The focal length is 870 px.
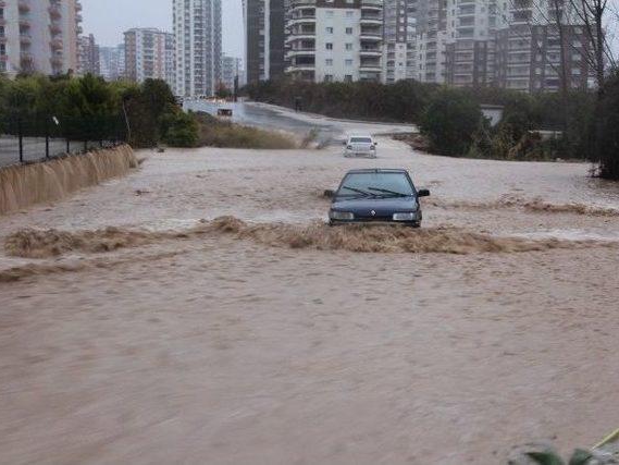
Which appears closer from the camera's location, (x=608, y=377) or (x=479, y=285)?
(x=608, y=377)

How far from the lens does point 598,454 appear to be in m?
5.27

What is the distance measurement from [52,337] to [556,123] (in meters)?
58.6

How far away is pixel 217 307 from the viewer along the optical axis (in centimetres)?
1081

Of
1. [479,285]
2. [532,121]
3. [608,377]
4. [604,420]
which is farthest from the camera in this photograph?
[532,121]

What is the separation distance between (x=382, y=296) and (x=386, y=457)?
18.9 feet

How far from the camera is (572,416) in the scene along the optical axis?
6.85 meters

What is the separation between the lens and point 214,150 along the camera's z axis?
170ft

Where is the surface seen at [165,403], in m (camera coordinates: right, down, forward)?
(-1.14, 1.35, 6.89)

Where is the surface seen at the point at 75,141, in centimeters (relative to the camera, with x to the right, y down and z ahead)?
(-778, -304, 2896)

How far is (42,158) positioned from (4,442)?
18527mm

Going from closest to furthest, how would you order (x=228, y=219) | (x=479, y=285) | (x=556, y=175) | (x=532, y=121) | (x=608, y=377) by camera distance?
(x=608, y=377) → (x=479, y=285) → (x=228, y=219) → (x=556, y=175) → (x=532, y=121)

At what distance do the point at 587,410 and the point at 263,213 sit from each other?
1512 centimetres

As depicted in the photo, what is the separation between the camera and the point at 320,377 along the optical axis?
7.79m

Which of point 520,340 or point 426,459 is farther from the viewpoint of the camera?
point 520,340

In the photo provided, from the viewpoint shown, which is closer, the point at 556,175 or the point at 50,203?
the point at 50,203

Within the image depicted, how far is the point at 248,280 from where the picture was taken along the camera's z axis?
1279 cm

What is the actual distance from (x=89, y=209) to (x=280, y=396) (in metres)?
15.3

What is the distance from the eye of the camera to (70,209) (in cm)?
2136

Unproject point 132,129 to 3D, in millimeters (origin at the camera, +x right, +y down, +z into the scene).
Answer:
(-10176, -5931, 50000)

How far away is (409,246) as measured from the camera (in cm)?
1517

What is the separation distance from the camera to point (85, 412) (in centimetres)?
662

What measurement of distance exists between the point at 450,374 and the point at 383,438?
1892mm
